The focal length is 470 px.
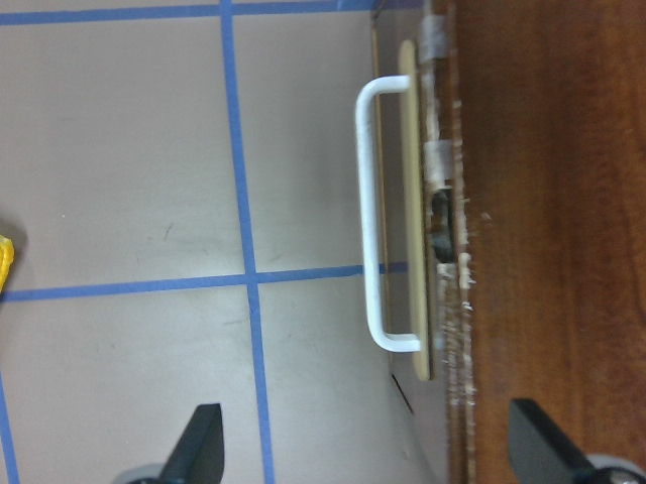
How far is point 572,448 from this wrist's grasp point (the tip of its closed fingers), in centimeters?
6.7

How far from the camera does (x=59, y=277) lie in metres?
0.427

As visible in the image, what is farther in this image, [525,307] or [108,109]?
[108,109]

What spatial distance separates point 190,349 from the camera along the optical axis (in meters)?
0.446

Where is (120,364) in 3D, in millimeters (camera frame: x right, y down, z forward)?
(-194, 114, 442)

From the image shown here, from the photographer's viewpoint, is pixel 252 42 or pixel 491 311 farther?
pixel 252 42

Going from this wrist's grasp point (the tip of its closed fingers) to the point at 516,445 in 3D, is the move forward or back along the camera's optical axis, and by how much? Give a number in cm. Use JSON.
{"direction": "back", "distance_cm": 2.0}

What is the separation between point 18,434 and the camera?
44.2 cm

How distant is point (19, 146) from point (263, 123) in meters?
0.215

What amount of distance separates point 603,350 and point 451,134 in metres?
0.141

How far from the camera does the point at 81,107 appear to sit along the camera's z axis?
410 mm

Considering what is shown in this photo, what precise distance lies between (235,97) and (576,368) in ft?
1.112

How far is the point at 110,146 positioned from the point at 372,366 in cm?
32.0

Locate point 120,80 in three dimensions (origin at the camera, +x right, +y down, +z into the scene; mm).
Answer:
(-180, -144, 411)

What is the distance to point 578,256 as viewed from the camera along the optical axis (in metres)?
0.239

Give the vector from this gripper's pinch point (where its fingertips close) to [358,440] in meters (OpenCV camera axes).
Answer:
(0.021, 0.141, 0.312)

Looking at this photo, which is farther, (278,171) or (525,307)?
(278,171)

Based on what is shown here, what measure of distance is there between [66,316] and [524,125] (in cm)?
41.3

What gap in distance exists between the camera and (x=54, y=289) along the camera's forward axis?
16.86 inches

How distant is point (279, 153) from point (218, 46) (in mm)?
107

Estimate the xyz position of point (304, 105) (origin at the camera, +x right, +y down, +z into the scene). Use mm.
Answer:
(-19, -126, 426)

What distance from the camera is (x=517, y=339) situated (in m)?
0.242

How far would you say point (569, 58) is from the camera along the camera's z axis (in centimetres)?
22.6

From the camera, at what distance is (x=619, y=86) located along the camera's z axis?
0.230 metres

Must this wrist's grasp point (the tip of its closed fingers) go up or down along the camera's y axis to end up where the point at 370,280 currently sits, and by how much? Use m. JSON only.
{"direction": "up", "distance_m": 0.034}
